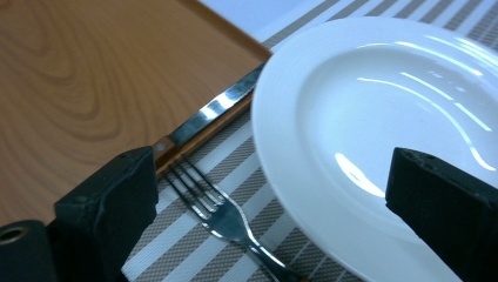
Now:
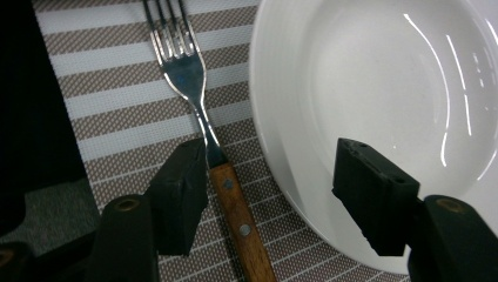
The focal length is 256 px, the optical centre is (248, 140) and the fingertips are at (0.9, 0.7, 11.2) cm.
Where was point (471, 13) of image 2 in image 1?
[403, 49]
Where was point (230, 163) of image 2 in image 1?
[305, 278]
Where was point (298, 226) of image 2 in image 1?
out of view
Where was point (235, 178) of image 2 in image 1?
out of view
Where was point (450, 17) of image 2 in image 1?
[393, 59]
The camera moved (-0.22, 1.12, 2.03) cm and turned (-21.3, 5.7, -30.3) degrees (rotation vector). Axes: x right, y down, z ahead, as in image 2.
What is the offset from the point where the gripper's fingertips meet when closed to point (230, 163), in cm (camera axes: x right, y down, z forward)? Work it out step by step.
Same point in image 1: (305, 278)
Lens distortion: small
Without the rotation = (305, 278) rotated by (21.3, -5.7, 30.3) degrees = (230, 177)
Parallax in y = 177 - 163 = 14 px
Pixels from centre = 177 - 140 = 37 px
Depth = (focal length * move down - pixels from centre * move ahead) / parallax = (256 * 1.12 - 37 * 2.03) / 14 = (286.72 - 75.11) / 14 = 211.61 / 14 = 15.1 cm
Right of the camera = (x - centre x) * depth / focal length = (230 - 248) * 15.1 / 256 = -1.1 cm
Down from the camera = (y - centre y) * depth / focal length = (163 - 140) * 15.1 / 256 = 1.4 cm
Offset = (right, down, depth) - fingertips = (-1.1, 1.4, 15.1) - (0.9, 0.7, 11.2) = (-2.0, 0.7, 3.9) cm
Would closing now pinch that exact spot? no
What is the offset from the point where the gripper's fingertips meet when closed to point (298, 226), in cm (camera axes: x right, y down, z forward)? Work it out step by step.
Same point in image 1: out of view, so can't triangulate
Depth ~ 15.8 cm
Right of the camera = (x - centre x) * depth / focal length = (298 - 248) * 15.8 / 256 = 3.1 cm
Down from the camera = (y - centre y) * depth / focal length = (226 - 140) * 15.8 / 256 = 5.3 cm
Offset = (right, down, depth) - fingertips = (3.1, 5.3, 15.8) - (0.9, 0.7, 11.2) = (2.2, 4.6, 4.6) cm
Would closing now pinch that exact spot? no
